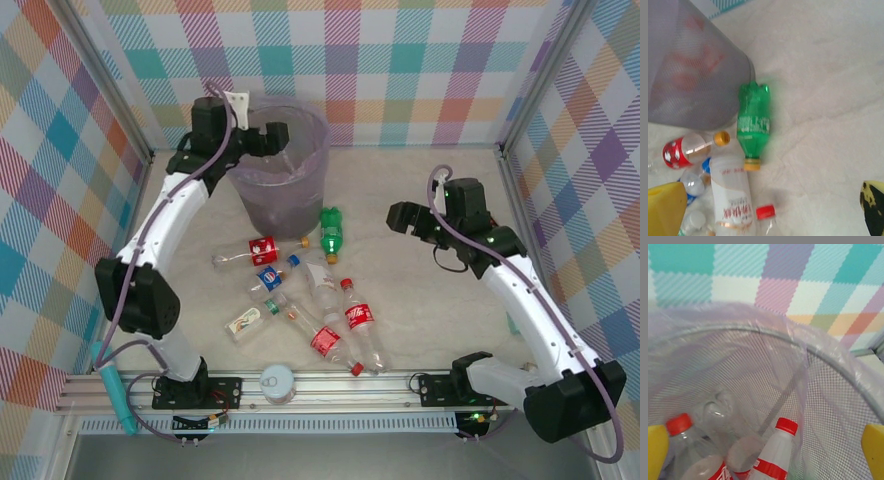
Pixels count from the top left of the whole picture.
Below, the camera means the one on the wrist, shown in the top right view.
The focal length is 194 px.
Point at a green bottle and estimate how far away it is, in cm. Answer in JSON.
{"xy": [753, 120], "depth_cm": 33.6}
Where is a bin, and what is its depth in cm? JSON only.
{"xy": [688, 64], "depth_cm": 28.0}
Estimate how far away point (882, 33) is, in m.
0.315
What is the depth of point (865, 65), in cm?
31.7
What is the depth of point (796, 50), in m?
0.395
